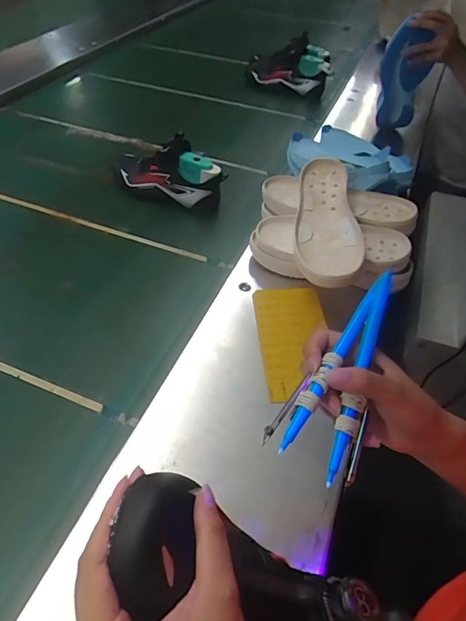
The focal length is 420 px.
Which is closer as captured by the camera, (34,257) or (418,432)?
(418,432)

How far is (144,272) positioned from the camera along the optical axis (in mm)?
698

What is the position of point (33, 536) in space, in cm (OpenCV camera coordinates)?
(-21.1, 23.9, 44.9)

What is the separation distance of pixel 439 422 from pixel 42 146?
0.951 m

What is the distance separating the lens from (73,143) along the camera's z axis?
931 millimetres

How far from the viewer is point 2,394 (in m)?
0.531

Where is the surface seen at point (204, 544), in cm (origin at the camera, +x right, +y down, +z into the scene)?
(-1.5, 12.3, 22.3)

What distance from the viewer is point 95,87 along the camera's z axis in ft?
3.988

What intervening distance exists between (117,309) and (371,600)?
53.5 centimetres

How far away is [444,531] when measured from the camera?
22.09 inches

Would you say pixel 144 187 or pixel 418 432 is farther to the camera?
pixel 144 187

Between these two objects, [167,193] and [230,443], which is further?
[167,193]

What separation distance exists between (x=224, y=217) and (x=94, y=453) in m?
0.493

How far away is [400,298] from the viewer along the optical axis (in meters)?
0.646

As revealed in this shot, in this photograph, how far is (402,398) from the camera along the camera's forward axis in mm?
300

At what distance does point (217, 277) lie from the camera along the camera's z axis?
2.282 ft

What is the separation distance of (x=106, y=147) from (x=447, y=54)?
70.9 centimetres

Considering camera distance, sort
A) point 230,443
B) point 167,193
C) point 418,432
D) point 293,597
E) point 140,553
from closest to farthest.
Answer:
point 140,553
point 293,597
point 418,432
point 230,443
point 167,193

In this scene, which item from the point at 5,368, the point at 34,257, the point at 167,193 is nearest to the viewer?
the point at 5,368

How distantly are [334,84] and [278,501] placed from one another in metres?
1.198

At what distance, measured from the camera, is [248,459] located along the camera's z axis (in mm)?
463

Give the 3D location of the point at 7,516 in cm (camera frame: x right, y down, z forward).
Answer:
(-24.3, 22.1, 45.7)

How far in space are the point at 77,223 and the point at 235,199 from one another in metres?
0.303
